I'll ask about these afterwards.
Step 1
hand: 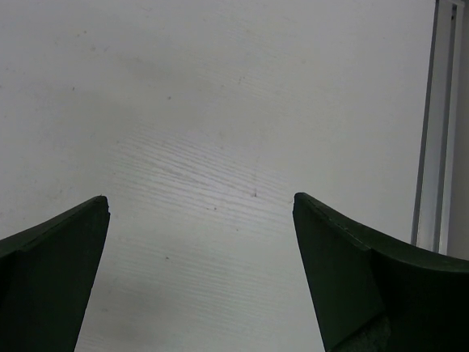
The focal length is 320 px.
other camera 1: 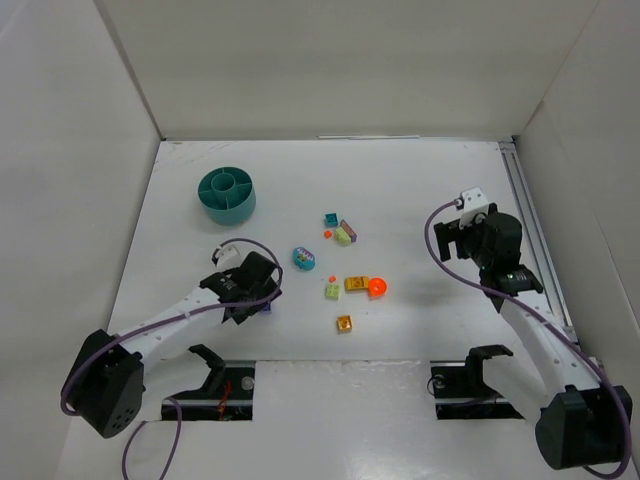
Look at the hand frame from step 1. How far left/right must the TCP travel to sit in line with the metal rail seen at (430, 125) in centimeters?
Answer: 26.9cm to the right
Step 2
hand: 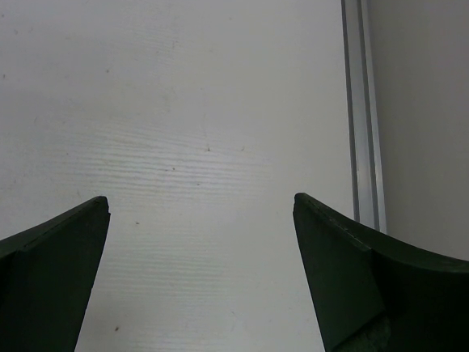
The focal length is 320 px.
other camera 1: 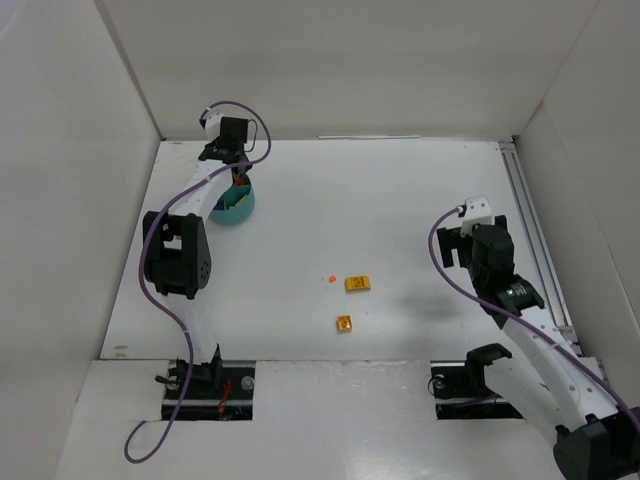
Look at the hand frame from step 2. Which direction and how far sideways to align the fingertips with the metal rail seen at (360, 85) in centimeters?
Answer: 20.4cm to the right
